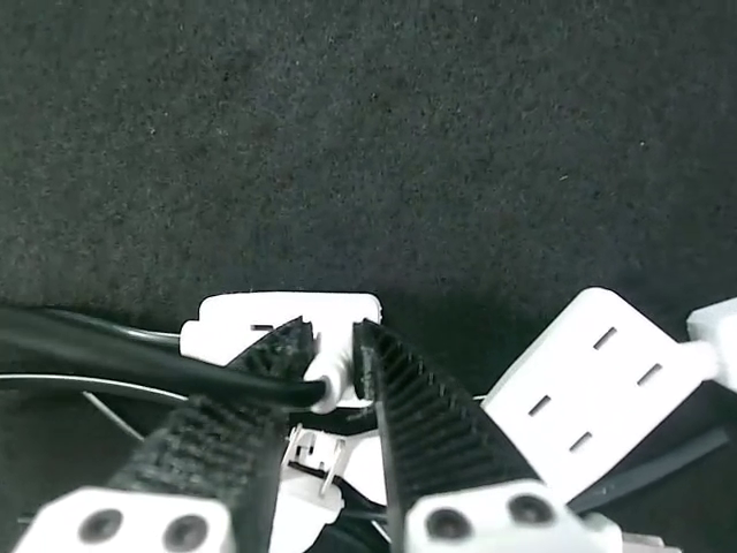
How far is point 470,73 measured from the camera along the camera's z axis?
0.142m

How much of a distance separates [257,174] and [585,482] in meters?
0.116

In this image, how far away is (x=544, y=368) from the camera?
0.125 meters

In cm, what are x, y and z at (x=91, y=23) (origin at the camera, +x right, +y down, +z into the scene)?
(-8.0, -7.3, 15.5)

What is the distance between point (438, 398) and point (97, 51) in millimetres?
140

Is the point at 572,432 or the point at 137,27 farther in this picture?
the point at 137,27

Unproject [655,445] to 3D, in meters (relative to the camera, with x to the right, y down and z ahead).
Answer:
(0.079, 0.048, 0.141)

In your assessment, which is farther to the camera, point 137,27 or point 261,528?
point 137,27

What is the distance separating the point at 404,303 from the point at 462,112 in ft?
0.180

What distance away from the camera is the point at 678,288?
0.139 m

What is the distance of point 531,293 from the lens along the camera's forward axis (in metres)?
0.144

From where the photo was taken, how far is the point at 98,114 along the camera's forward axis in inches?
6.16

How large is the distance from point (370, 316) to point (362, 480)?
0.149 ft

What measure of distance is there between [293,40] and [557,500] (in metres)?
0.130

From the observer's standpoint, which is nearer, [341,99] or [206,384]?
[206,384]

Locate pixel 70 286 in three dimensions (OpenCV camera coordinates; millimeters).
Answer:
(-89, 5, 160)

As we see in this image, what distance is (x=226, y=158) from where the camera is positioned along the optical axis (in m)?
0.152

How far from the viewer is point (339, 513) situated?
0.479 ft

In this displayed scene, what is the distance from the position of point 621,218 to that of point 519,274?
0.030m

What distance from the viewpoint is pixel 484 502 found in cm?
7.7

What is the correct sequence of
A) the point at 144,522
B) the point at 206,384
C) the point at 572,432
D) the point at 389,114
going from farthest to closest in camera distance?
the point at 389,114
the point at 572,432
the point at 206,384
the point at 144,522

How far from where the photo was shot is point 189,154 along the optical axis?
153 mm

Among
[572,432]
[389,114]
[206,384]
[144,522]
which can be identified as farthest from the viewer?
[389,114]
